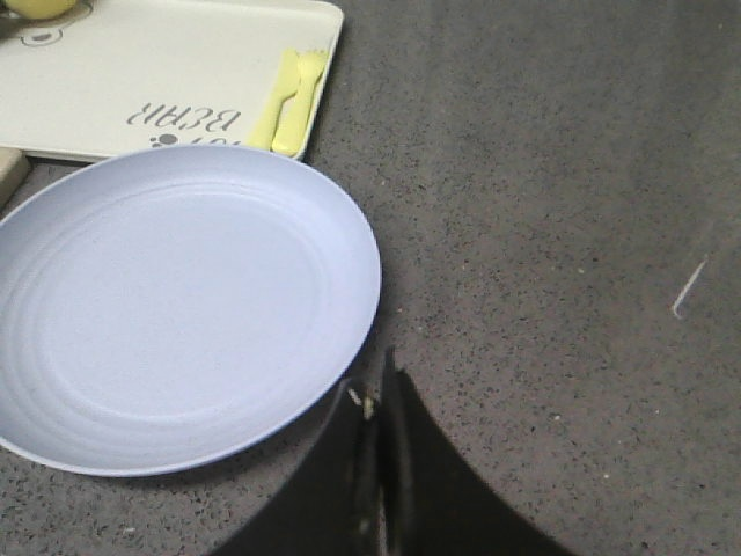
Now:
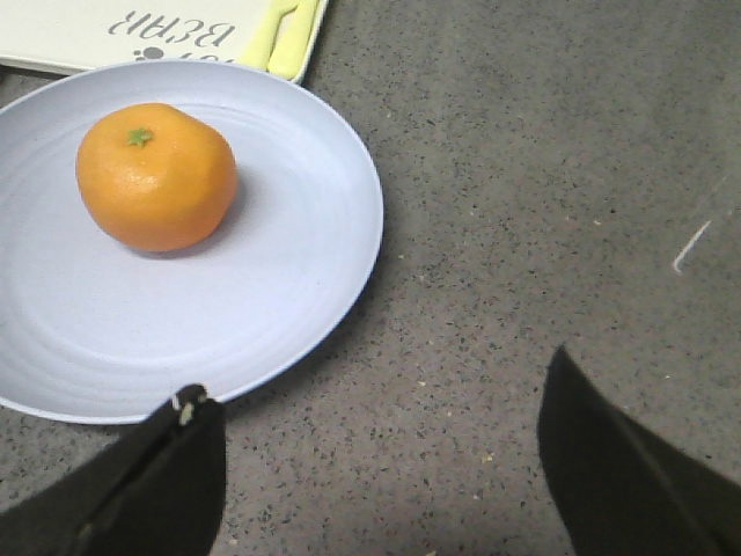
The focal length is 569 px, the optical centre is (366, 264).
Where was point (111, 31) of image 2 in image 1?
[130, 122]
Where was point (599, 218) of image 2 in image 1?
[583, 266]
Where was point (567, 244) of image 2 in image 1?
[555, 292]
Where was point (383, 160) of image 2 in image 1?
[380, 223]
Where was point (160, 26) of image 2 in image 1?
[173, 115]
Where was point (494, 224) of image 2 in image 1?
[485, 276]
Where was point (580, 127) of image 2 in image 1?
[560, 185]
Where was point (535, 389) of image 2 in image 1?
[532, 429]
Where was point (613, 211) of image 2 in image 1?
[595, 260]
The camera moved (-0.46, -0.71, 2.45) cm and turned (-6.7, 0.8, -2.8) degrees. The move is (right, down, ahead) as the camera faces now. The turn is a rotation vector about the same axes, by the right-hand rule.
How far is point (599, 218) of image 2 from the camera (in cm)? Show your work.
Match in image 1: (583, 266)
Lens distortion: small
Corrected for the turn = (583, 266) rotated by (6.7, -0.8, 2.8) degrees = (576, 210)
Parallax in x = 576 − 599 = -23 px
Pixels from centre = 576 − 366 = 210 px
Depth = (focal length × move right − pixels from centre × move ahead) ÷ parallax = (569 × (-0.46) − 210 × 2.45) ÷ (-23) = (-261.74 − 514.5) ÷ (-23) = -776.24 ÷ (-23) = 33.7 cm
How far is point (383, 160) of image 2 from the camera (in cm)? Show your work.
Match in image 1: (380, 223)
Lens distortion: small
Corrected for the turn = (380, 223) rotated by (6.7, -0.8, 2.8) degrees = (376, 156)
Parallax in x = 376 − 383 = -7 px, too small to triangulate
Estimated depth ≈ 35.5 cm
